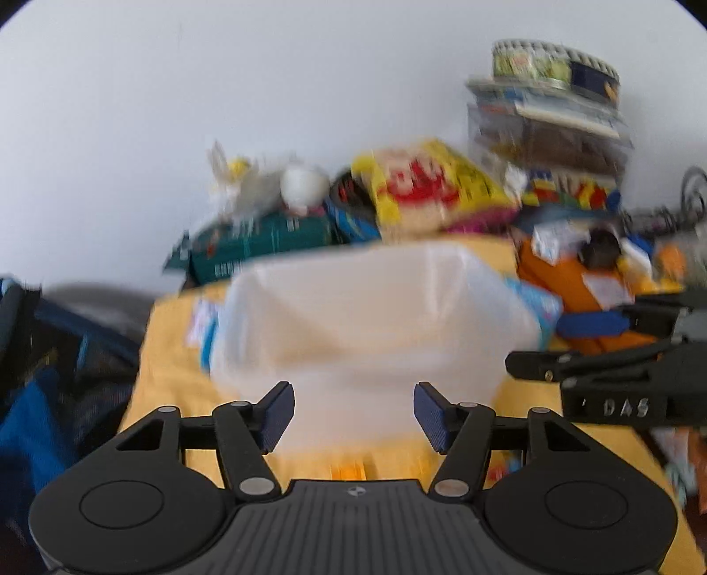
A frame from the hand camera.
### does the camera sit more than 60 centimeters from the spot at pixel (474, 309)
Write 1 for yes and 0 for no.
0

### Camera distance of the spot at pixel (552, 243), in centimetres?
From the viewpoint of this photo, the spot at pixel (552, 243) is 42.6 centimeters away.

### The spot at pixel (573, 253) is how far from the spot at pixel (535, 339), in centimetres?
A straight line from the spot at pixel (535, 339) to the spot at pixel (573, 253) would be 30.3 centimeters long.

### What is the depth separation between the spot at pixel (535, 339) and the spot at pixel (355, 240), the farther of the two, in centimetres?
The offset in depth of the spot at pixel (355, 240) relative to the spot at pixel (535, 339) is 35.8 centimeters.

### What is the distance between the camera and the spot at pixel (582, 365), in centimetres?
The z-distance from the camera to the spot at pixel (582, 365) is 11.9 centimeters.

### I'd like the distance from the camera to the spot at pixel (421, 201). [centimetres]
Relative to the camera, the spot at pixel (421, 201) sits at a depth of 49.5 centimeters.

